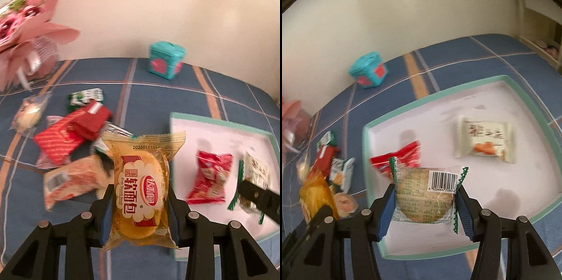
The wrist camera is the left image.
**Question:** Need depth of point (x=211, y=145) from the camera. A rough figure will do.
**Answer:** Approximately 0.25 metres.

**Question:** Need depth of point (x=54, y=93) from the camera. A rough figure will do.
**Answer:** Approximately 0.30 metres.

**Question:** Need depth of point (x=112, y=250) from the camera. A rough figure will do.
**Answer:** Approximately 0.15 metres.

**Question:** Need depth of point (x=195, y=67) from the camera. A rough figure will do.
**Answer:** Approximately 0.42 metres.

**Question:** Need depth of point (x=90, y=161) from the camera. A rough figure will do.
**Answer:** Approximately 0.19 metres.

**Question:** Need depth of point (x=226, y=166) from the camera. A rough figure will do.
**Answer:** Approximately 0.18 metres.

